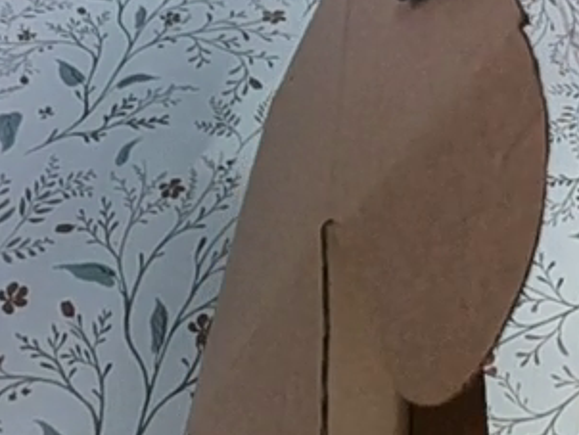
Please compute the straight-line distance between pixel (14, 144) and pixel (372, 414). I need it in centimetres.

25.4 cm.

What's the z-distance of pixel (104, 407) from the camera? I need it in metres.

0.272 m.

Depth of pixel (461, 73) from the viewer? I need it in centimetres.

9.4 cm.

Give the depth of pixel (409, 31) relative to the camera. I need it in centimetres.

12.0 cm.

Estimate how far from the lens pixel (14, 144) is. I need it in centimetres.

36.2 cm.

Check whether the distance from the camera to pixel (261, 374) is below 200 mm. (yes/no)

Yes.

